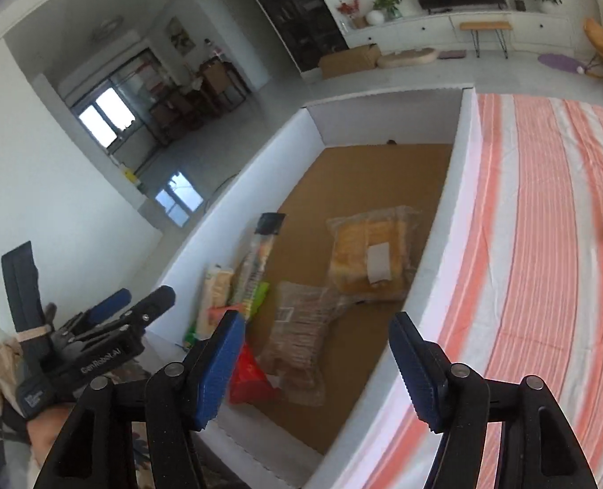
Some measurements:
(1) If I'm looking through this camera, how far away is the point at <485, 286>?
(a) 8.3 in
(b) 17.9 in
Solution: (a)
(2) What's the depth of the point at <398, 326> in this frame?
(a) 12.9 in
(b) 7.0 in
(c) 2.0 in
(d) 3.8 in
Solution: (d)
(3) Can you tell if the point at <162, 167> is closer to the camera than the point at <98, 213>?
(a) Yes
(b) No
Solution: (b)
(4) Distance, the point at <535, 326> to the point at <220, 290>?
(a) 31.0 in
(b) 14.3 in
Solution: (b)
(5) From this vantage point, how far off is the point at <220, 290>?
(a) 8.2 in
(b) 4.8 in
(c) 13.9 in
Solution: (c)
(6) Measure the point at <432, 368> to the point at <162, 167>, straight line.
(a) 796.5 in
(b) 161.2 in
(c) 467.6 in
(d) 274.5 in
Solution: (b)
